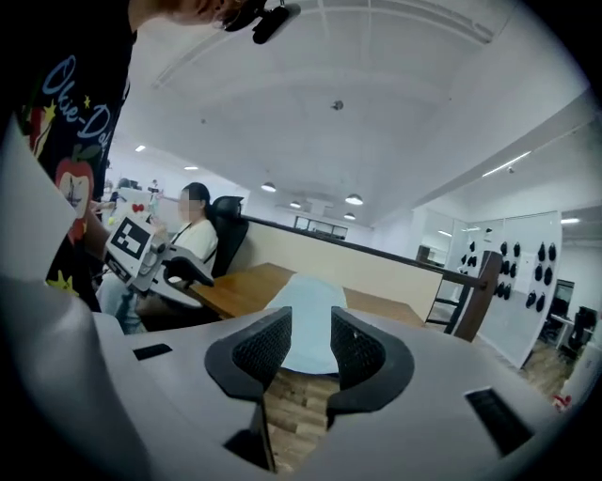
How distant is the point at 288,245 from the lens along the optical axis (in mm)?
974

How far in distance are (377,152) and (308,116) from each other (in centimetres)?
186.1

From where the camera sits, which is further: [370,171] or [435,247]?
[370,171]

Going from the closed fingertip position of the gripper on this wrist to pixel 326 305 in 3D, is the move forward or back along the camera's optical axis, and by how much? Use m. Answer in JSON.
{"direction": "forward", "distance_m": 0.476}

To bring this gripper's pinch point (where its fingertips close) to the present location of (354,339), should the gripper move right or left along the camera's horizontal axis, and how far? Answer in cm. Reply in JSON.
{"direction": "right", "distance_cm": 3.5}

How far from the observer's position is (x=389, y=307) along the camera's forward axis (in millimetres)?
682

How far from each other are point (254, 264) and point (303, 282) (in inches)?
17.80

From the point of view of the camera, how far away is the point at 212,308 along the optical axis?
15.12 inches

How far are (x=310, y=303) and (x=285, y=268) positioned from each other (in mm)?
443

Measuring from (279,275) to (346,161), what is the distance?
13.024ft

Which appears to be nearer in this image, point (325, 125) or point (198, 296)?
point (198, 296)

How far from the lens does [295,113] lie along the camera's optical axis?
2.50 meters

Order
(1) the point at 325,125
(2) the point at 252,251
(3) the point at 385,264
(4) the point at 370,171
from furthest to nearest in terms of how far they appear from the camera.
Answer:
1. (4) the point at 370,171
2. (1) the point at 325,125
3. (2) the point at 252,251
4. (3) the point at 385,264

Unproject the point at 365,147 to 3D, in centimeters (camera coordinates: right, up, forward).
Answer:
(141.5, 222.8, 293.9)

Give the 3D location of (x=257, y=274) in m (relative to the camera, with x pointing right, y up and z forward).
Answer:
(-0.269, -0.194, 0.737)

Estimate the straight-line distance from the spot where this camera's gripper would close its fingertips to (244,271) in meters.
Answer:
0.71

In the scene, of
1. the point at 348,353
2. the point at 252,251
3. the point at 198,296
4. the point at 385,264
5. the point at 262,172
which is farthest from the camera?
the point at 262,172

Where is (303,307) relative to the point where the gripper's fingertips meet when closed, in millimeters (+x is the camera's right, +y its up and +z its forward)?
(-6, -216, 419)

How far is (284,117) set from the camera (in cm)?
267.8

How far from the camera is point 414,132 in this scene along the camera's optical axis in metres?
2.03

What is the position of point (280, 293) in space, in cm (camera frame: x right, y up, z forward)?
(-11.4, -23.9, 59.5)

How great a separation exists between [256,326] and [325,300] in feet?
2.03

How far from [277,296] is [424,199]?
308.6 centimetres

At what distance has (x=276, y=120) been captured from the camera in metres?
2.80

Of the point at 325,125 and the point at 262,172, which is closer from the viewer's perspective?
the point at 325,125

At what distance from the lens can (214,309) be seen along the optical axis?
381 millimetres

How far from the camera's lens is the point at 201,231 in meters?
0.74
